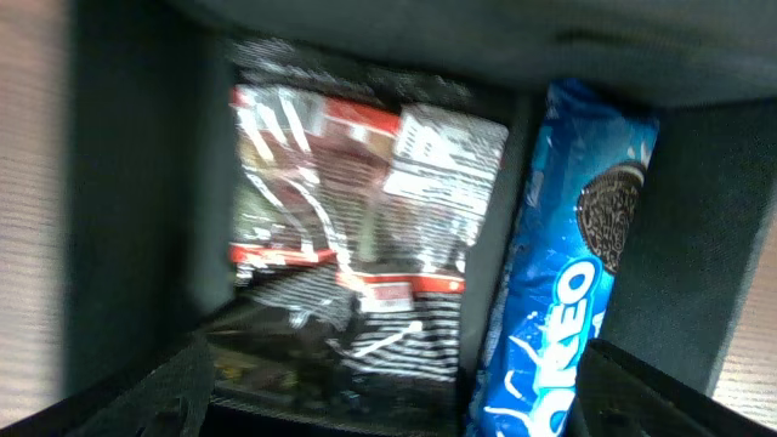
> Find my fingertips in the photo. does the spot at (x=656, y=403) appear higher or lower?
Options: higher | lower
lower
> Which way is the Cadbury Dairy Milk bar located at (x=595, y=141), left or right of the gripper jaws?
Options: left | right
right
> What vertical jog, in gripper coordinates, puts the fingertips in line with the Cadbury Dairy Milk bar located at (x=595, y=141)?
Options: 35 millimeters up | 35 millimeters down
35 millimeters up
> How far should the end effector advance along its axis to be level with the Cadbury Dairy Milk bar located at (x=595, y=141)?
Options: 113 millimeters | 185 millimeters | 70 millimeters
70 millimeters
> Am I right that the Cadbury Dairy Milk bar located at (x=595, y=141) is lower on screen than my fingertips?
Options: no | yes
no
